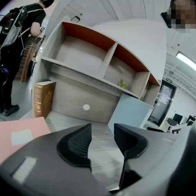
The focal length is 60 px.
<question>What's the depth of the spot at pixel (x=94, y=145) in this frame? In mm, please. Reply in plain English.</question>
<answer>The spot at pixel (x=94, y=145) lies at roughly 267 mm from the camera.</answer>
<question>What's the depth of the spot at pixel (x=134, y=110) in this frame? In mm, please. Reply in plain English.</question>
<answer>The spot at pixel (x=134, y=110) lies at roughly 304 mm from the camera.</answer>
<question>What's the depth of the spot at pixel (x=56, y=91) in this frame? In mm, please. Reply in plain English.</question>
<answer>The spot at pixel (x=56, y=91) lies at roughly 348 mm from the camera.</answer>
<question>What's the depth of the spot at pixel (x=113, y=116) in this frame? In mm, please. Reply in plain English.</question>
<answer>The spot at pixel (x=113, y=116) lies at roughly 476 mm from the camera.</answer>
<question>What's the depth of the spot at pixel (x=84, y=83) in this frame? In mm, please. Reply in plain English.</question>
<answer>The spot at pixel (x=84, y=83) lies at roughly 371 mm from the camera.</answer>
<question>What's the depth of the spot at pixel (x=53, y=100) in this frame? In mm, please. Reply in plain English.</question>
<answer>The spot at pixel (x=53, y=100) lies at roughly 361 mm from the camera.</answer>
